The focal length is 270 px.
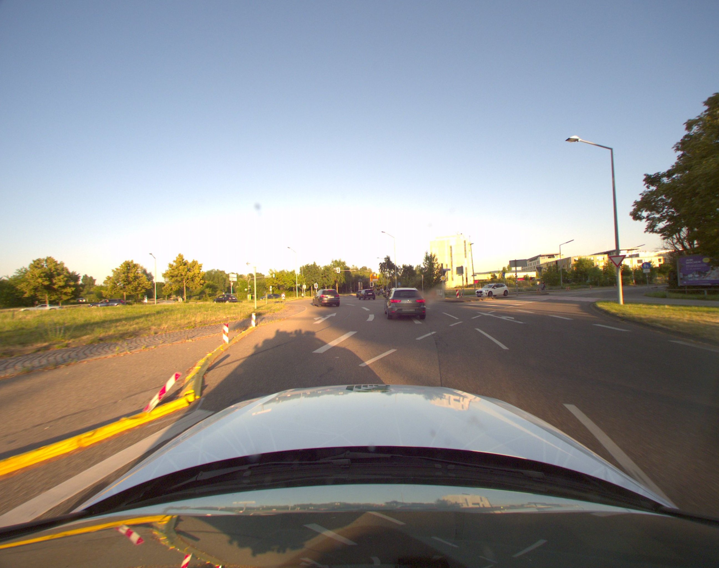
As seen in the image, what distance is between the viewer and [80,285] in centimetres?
5508

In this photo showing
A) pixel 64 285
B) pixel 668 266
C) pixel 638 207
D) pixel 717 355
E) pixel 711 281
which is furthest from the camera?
pixel 64 285

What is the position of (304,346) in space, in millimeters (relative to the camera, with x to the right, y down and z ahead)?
(-1484, 1586, 6713)

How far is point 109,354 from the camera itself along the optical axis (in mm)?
6153

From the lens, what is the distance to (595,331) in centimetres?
814

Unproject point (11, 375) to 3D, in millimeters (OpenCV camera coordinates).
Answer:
(-6386, 1666, 4871)

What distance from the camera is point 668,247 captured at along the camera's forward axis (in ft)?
83.9

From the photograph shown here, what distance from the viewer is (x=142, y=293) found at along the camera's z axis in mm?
59799

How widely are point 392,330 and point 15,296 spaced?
100555 millimetres

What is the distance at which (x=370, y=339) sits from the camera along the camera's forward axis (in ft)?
24.8

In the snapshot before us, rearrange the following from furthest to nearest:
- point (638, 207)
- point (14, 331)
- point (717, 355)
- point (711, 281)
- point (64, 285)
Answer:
point (64, 285), point (711, 281), point (638, 207), point (14, 331), point (717, 355)

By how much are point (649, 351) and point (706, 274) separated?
28.3 m

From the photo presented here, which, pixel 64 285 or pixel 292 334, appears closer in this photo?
pixel 292 334

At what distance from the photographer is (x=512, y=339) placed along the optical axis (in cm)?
711

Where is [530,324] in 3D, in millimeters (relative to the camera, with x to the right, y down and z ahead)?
(5974, 1490, 9693)

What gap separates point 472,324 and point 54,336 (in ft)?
41.2

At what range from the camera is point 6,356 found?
5955 millimetres

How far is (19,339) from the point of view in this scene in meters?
7.08

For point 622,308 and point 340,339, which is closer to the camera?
point 340,339

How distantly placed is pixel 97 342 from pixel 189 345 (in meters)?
2.63

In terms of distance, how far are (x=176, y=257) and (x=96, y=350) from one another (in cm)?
6024

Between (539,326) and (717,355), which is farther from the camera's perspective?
(539,326)

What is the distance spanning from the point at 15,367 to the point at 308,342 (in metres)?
5.52
